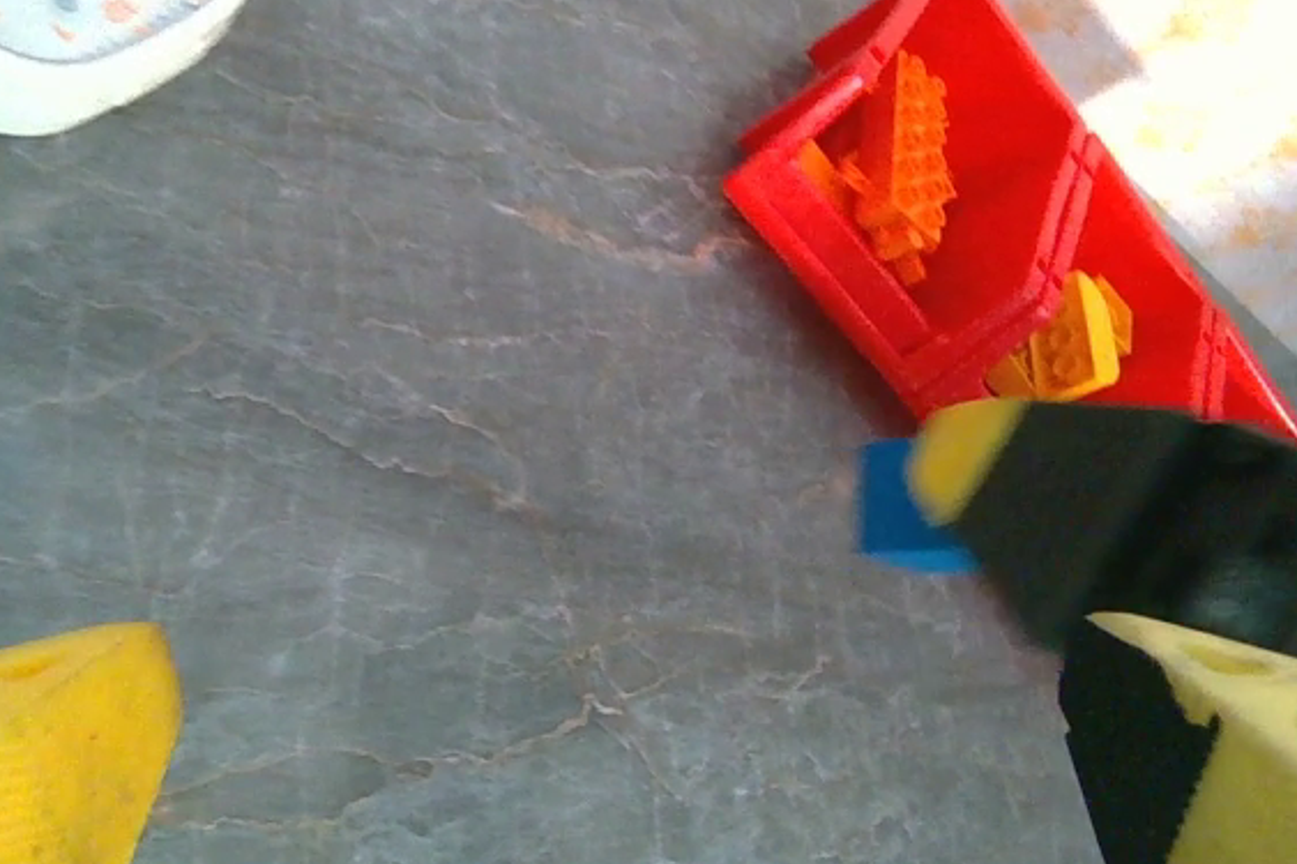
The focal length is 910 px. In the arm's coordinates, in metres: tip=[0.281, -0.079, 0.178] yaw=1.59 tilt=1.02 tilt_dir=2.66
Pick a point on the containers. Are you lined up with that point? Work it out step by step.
Containers: pixel (809, 259)
Spot straight below the gripper: (194, 691)
Offset right in the picture ≈ 0.198 m
Offset up in the picture ≈ 0.159 m
Picture right, in the arm's axes = (cos(yaw), sin(yaw)) = (cos(1.59), sin(1.59)) = (-0.019, 1.000)
Picture up, in the arm's axes = (-sin(yaw), cos(yaw)) = (-1.000, -0.019)
Move = offset right · picture right + offset up · picture up = 0.198 · (-0.019, 1.000) + 0.159 · (-1.000, -0.019) = (-0.163, 0.195) m
Target = tip + move = (0.281, -0.079) + (-0.163, 0.195) = (0.118, 0.116) m
Distance to move = √((-0.163)² + 0.195²) = 0.254 m
Lined up (within 0.02 m)? 0.254 ≥ 0.02, so no
